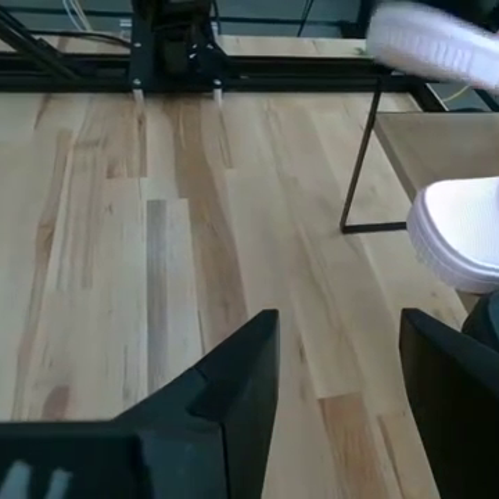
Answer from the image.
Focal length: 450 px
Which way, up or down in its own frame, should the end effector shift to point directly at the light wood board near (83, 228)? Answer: You'd move down.
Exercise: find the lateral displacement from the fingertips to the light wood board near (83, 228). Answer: From here, 23.2 centimeters to the left.
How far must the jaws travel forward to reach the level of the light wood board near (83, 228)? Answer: Roughly 33.0 centimeters ahead of the tips.
